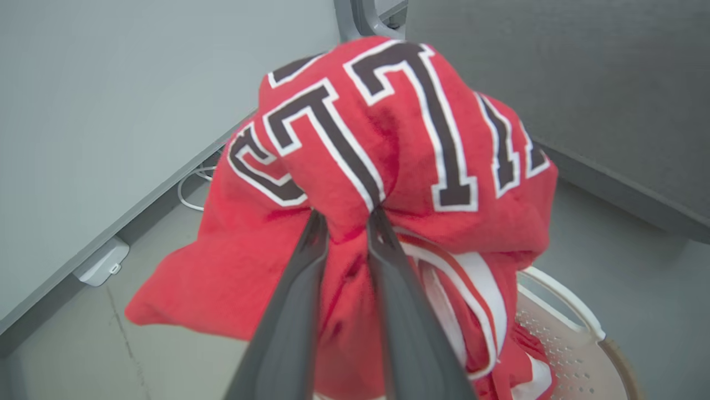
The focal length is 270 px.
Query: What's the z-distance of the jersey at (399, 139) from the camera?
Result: 79 mm
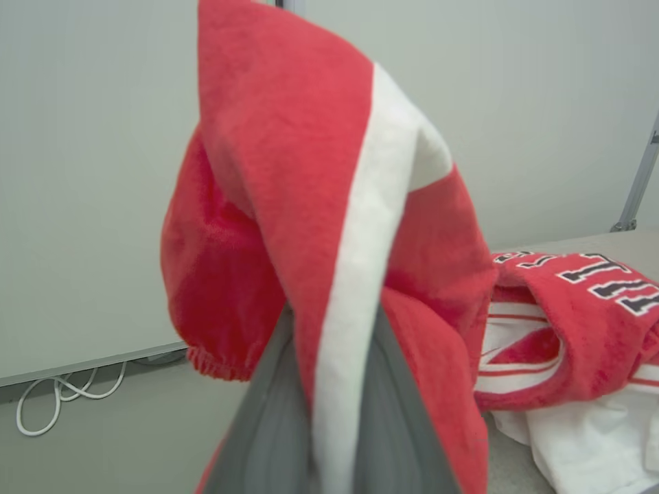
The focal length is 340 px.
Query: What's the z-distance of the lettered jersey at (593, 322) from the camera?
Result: 170 mm
